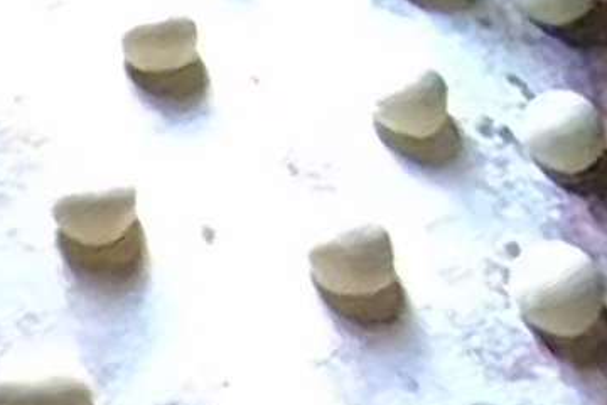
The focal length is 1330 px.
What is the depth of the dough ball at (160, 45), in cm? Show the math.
Opposite edges: (121, 45), (197, 45)
True span ≈ 3.2 cm
Span in the image = 197 - 121 = 76 px
Depth = focal length · true span / span in the image = 1330 · 3.2 / 76 = 56.0 cm
